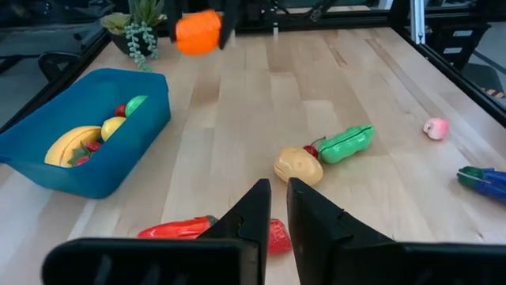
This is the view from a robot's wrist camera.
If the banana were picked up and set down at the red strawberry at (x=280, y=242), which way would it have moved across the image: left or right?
Right.

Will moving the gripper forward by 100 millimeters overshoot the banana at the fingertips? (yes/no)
No.

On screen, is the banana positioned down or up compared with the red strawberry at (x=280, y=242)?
Up.

